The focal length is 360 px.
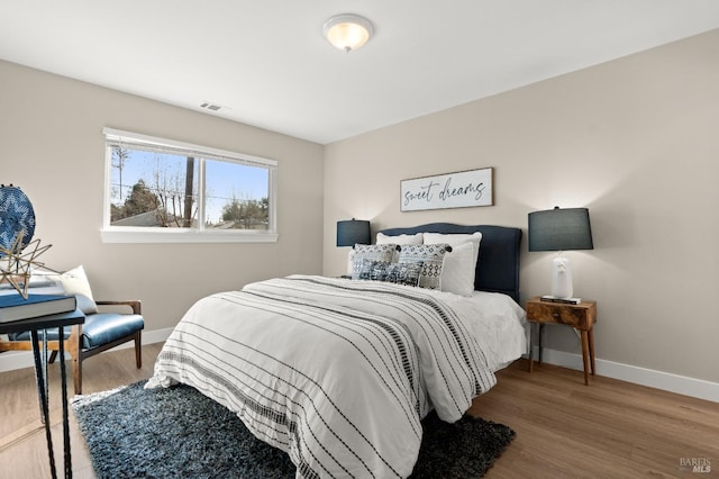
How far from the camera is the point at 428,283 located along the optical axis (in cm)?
277

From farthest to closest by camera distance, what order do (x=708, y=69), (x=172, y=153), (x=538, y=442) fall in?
(x=172, y=153), (x=708, y=69), (x=538, y=442)

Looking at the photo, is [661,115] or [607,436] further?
[661,115]

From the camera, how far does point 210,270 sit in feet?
13.4

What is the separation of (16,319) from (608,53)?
382cm

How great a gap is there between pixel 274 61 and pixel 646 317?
3.47m

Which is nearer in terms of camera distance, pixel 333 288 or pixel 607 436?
pixel 607 436

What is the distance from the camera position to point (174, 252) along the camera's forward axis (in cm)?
383

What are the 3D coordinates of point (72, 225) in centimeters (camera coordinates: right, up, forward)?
(-256, 13, 318)

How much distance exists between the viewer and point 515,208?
3330 mm

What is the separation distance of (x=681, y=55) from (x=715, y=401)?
7.84 ft

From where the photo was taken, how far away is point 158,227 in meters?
3.78

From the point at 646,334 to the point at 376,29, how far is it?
2952 mm

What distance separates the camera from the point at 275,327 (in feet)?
6.00

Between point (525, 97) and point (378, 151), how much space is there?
1794 mm

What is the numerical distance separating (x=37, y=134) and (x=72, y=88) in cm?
51

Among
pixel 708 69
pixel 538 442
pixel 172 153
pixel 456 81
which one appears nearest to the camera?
pixel 538 442

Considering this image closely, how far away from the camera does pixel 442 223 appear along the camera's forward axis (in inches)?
149

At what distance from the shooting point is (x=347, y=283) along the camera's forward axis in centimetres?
272

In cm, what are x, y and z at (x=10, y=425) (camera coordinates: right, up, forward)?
(-200, -107, 204)

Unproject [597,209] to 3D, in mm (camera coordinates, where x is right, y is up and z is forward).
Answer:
(1909, 239, 2863)

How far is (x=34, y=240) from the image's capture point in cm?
294

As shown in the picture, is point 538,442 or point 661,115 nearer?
point 538,442
